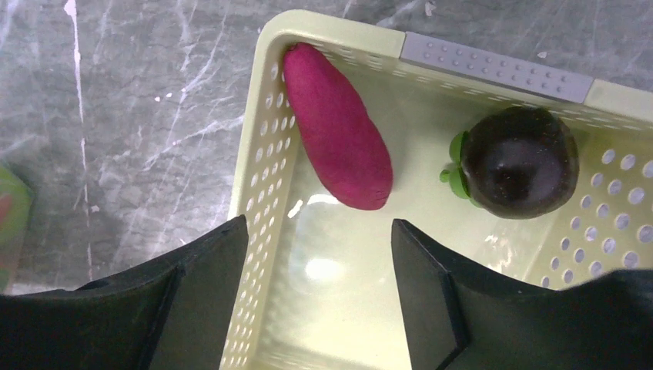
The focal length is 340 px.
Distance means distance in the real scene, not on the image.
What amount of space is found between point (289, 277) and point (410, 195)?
12.2 centimetres

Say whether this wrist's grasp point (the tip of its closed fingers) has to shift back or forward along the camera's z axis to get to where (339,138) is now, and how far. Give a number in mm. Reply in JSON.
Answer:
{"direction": "forward", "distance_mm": 34}

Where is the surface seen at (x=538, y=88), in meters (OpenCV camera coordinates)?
(0.087, -0.040, 0.139)

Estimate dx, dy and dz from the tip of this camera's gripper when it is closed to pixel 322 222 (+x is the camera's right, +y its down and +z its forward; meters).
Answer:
(-0.002, 0.012, 0.112)

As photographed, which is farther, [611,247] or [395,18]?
[395,18]

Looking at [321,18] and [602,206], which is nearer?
[321,18]

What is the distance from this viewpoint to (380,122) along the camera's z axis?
0.234 metres

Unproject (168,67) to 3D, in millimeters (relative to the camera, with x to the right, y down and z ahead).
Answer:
(-124, -87, 250)

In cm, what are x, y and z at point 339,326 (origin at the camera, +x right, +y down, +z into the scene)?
(0.6, 12.2, 28.5)

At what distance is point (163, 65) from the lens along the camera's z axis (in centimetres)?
25.1

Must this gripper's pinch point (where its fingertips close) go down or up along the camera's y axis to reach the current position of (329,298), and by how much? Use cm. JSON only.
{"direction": "down", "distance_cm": 7.7}

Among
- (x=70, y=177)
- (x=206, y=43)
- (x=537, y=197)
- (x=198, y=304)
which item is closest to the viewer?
(x=198, y=304)

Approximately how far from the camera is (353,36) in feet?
0.479

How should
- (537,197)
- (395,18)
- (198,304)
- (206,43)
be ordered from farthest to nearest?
1. (206,43)
2. (395,18)
3. (537,197)
4. (198,304)

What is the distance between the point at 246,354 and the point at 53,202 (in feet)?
0.733

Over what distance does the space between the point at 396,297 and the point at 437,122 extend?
14.1 cm

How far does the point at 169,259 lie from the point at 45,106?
27.8 cm

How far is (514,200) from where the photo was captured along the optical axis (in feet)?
0.582

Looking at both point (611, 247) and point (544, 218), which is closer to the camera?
point (611, 247)

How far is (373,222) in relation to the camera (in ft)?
0.836

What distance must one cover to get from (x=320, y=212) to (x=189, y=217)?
115 mm

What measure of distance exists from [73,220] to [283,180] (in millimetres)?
217

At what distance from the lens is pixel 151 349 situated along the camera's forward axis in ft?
0.235

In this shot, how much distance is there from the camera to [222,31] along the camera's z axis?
23.7cm

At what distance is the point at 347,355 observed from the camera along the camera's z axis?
29.2 cm

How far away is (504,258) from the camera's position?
24.5cm

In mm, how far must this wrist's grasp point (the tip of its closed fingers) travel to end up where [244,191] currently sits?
51
